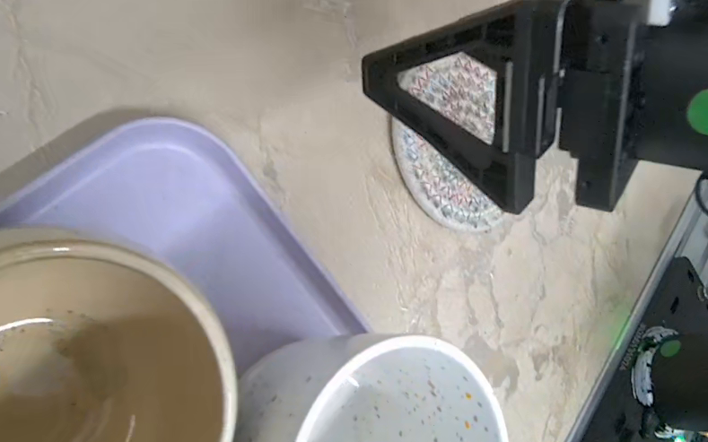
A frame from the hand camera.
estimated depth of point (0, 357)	0.24 m
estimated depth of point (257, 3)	0.31 m
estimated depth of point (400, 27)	0.35 m
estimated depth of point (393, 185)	0.33 m
